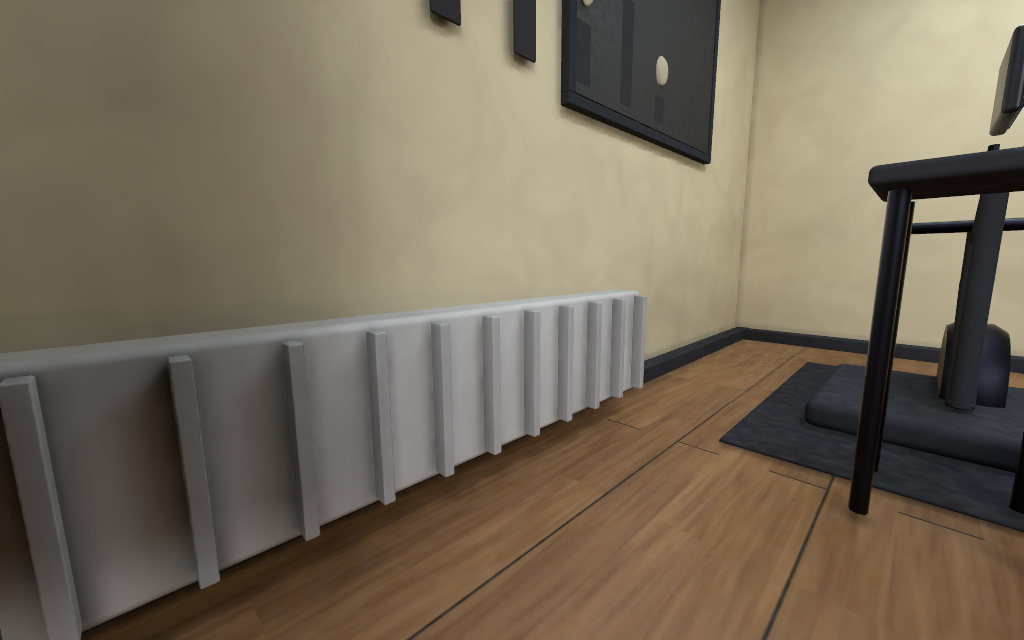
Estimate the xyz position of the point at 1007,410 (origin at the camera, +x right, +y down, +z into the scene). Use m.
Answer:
(1.934, 0.353, 1.558)

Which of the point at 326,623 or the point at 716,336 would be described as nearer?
the point at 326,623

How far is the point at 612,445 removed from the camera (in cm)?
157.0

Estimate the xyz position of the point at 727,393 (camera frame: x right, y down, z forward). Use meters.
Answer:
(1.169, 0.399, 2.166)

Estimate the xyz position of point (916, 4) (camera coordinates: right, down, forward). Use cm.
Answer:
(277.2, -216.2, 273.5)

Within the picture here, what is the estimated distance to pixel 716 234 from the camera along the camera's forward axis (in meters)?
3.219

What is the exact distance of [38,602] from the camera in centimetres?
62.4

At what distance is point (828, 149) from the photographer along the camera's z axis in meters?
3.149

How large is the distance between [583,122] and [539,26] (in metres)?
0.435

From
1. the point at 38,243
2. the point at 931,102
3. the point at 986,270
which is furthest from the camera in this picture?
the point at 931,102

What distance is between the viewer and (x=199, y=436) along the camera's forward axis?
2.312 ft

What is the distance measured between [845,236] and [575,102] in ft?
8.944

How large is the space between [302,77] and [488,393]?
1005 millimetres

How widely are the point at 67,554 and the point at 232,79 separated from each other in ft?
3.285

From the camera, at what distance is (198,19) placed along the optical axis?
902mm

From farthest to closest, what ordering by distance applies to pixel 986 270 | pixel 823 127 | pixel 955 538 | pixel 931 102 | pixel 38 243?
pixel 823 127 → pixel 931 102 → pixel 986 270 → pixel 955 538 → pixel 38 243

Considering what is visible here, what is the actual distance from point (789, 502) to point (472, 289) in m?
1.233

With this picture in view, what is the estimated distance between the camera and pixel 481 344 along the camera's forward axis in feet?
3.962

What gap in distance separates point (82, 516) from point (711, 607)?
1.167 meters

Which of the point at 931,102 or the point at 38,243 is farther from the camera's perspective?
the point at 931,102

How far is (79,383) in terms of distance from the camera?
630mm

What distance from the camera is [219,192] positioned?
0.960 meters

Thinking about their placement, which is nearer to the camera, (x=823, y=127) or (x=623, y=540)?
(x=623, y=540)
